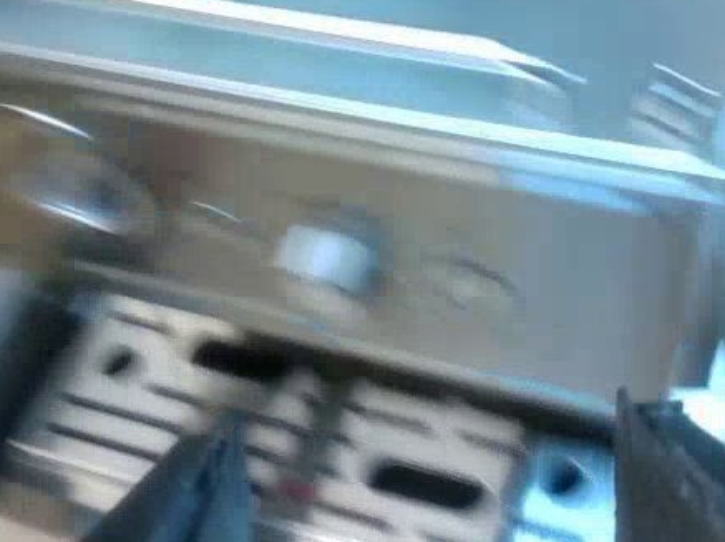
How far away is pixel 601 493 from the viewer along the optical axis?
0.415 m

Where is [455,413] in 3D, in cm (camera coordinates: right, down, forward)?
(4.2, 6.4, 45.1)

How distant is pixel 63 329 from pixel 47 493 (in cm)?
8.8

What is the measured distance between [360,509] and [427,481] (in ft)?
0.101

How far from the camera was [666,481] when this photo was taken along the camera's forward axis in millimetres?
106

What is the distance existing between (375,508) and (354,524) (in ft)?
0.037

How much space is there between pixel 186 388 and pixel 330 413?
7.3 centimetres

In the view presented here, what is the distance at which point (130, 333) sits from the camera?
0.511m

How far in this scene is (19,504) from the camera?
48.1 cm

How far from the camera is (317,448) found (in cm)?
45.2

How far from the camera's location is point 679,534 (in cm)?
10.3

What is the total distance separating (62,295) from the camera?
527 mm

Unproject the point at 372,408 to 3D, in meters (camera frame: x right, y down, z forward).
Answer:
(0.005, 0.063, 0.460)

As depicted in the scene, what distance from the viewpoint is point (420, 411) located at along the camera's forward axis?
1.491 ft

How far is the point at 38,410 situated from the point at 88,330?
0.047 m

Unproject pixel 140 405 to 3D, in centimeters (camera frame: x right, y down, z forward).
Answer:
(-10.5, 6.4, 48.3)

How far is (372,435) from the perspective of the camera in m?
0.451
